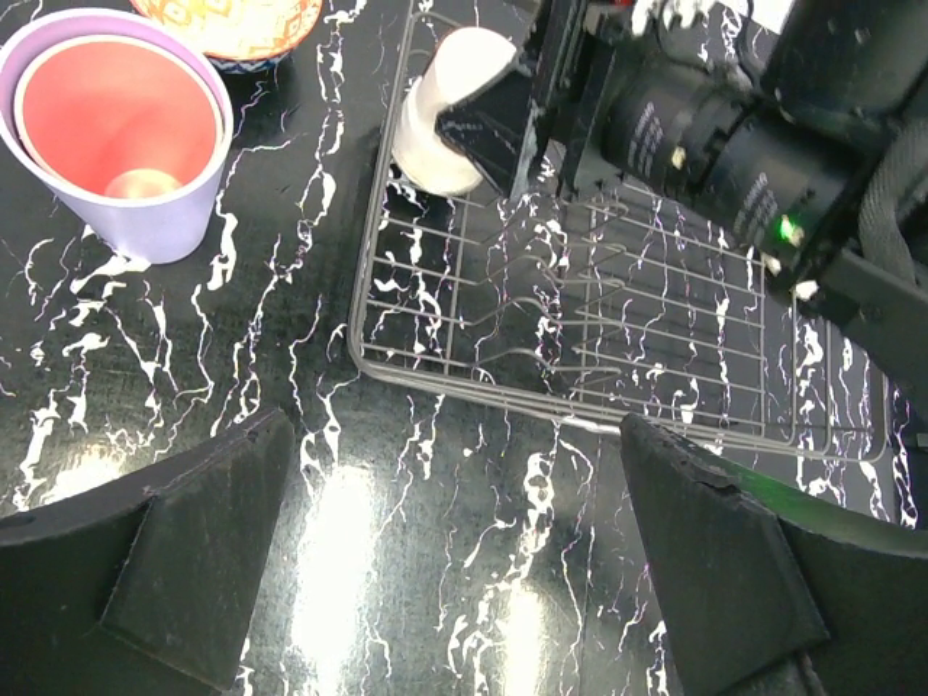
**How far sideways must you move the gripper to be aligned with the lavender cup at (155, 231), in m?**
left 0.149 metres

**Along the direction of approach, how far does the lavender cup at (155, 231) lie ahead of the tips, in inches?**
approximately 5.4 inches

